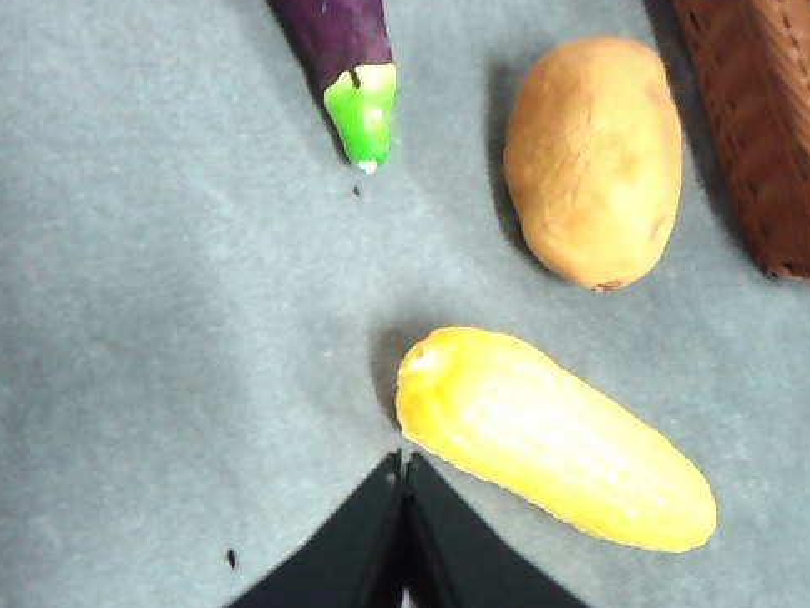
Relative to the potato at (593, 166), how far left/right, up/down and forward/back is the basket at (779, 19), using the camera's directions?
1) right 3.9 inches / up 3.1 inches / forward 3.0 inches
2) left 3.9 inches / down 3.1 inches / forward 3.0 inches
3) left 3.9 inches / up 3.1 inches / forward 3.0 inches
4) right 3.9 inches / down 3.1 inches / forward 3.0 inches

1)

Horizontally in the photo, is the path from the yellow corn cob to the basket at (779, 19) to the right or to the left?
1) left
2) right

2)

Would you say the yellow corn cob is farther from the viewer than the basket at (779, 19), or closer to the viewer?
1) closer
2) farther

1)

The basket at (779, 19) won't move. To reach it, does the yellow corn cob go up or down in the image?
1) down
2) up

2)

